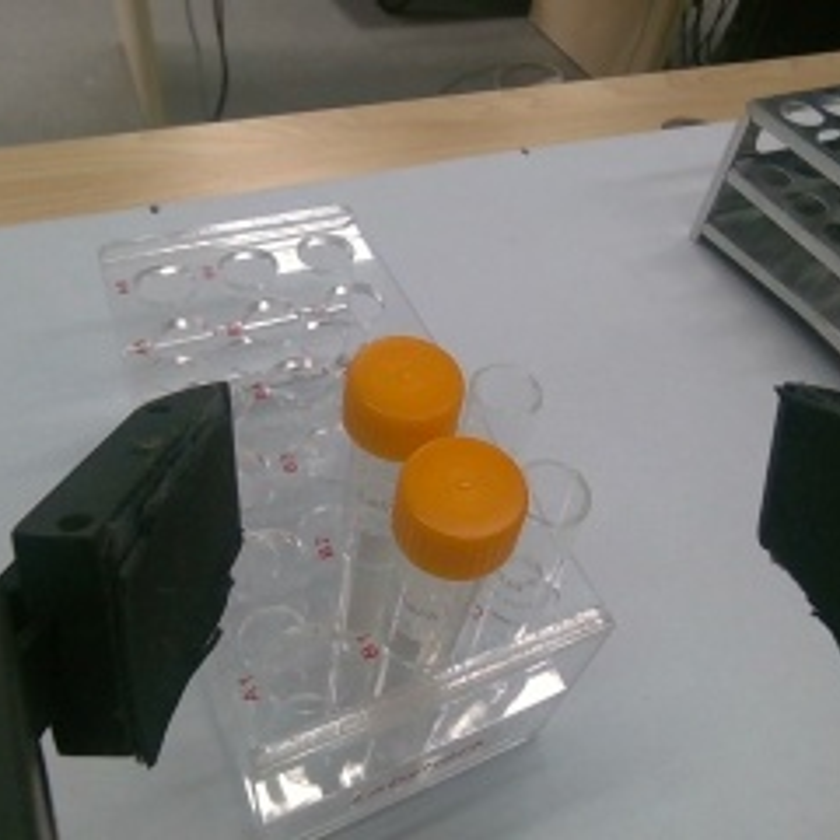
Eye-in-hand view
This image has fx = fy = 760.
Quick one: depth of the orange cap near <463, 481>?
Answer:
Roughly 4.7 in.
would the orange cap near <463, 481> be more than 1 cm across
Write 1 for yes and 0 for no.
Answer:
1
